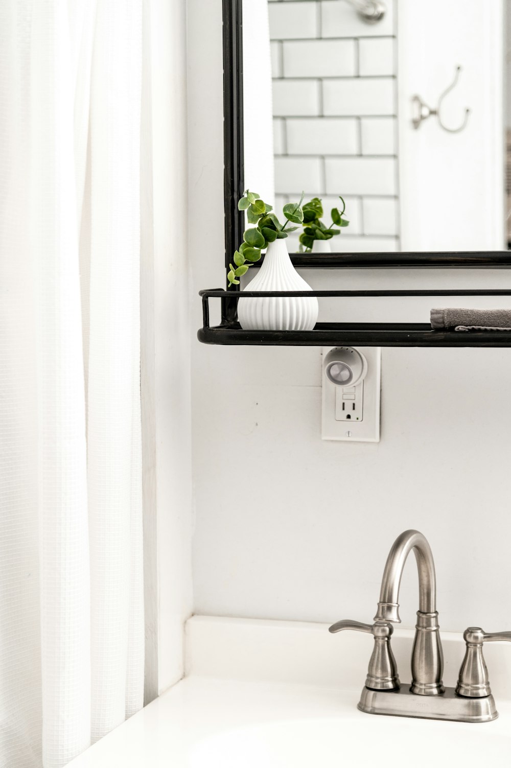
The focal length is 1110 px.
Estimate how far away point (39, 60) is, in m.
1.08
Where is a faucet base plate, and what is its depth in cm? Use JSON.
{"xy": [428, 705], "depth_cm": 125.1}
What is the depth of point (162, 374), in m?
1.31
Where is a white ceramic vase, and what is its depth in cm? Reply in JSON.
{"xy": [277, 305], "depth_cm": 123.5}
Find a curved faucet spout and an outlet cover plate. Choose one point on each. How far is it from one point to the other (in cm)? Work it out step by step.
Curved faucet spout: pixel (425, 612), depth ~ 126.3 cm
Outlet cover plate: pixel (366, 407), depth ~ 134.1 cm
Offset in the image plane ~ 23.9 cm
Depth offset = 134.1 - 126.3 = 7.8 cm
Straight-line distance = sqrt(offset in the image plane**2 + depth offset**2) = sqrt(23.9**2 + 7.8**2) = 25.1 cm
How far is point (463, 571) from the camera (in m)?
1.32
